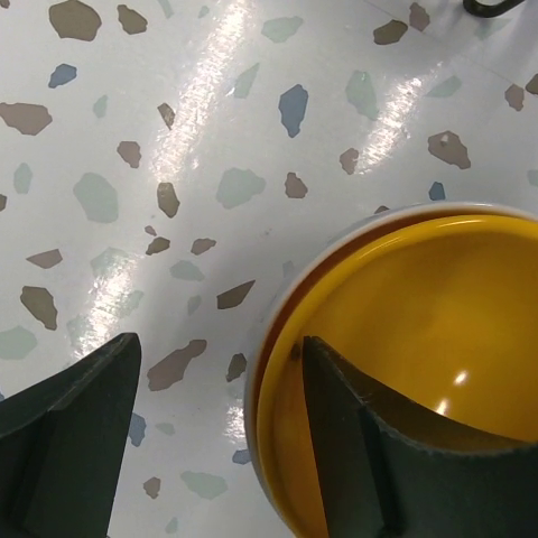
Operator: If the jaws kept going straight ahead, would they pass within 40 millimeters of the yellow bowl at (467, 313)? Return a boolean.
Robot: false
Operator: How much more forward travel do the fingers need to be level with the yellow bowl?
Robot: ~10 millimeters
